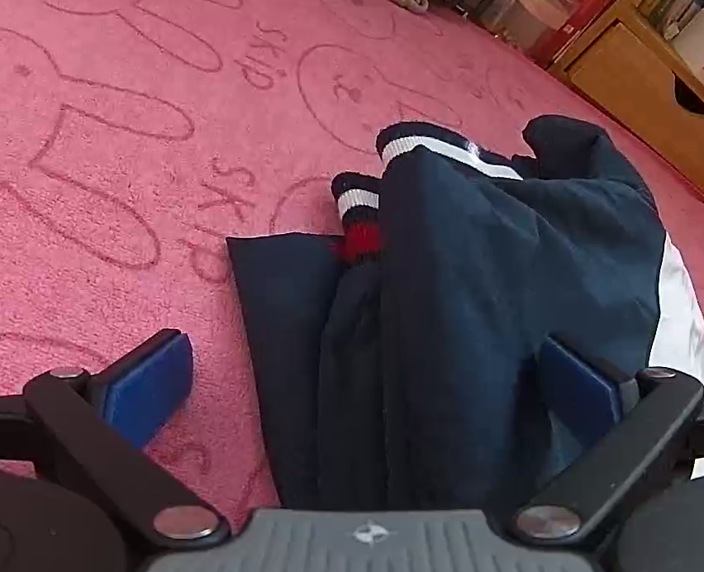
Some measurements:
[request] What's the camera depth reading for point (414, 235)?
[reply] roughly 0.155 m
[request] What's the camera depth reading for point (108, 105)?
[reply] roughly 0.191 m
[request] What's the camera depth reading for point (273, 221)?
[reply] roughly 0.210 m
